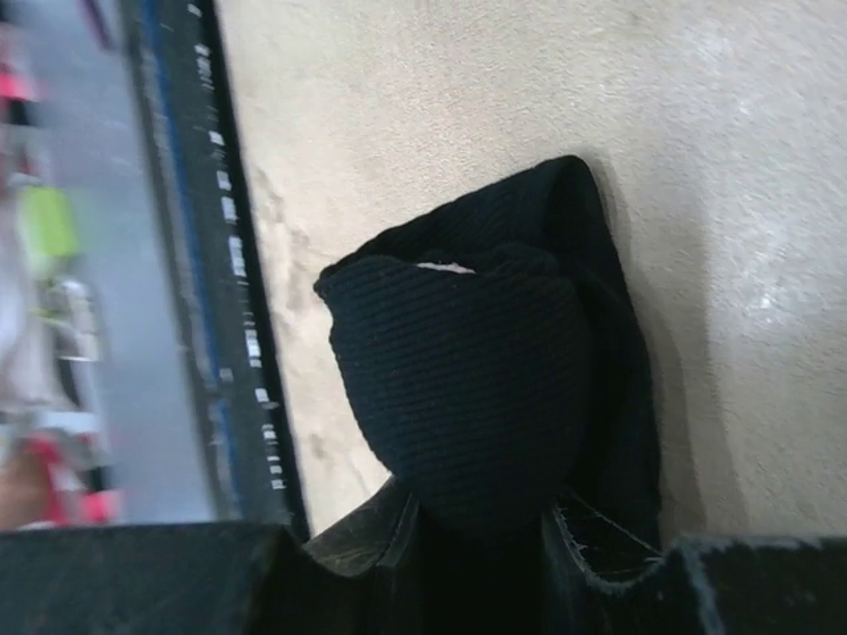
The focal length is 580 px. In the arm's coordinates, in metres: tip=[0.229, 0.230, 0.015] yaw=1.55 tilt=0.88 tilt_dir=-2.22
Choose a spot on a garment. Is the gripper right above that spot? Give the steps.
Garment: pixel (487, 340)
Going straight down, the gripper lands at: (520, 446)
Gap right in the picture: about 0.029 m, ignoring height (the point only appears left of the landing spot because of the viewpoint)
Gap up in the picture: about 0.046 m
Picture right, in the arm's axes = (cos(yaw), sin(yaw)) = (cos(1.55), sin(1.55)) = (0.021, 1.000)
Picture up, in the arm's axes = (-sin(yaw), cos(yaw)) = (-1.000, 0.021)
Move = gap right * picture right + gap up * picture up = 0.029 * (0.021, 1.000) + 0.046 * (-1.000, 0.021) = (-0.045, 0.030) m
Goal = tip + move = (0.229, 0.230) + (-0.045, 0.030) = (0.184, 0.260) m
Length of the move = sqrt((-0.045)^2 + 0.030^2) = 0.054 m
Lined up (within 0.02 m)? 0.054 >= 0.02, so no
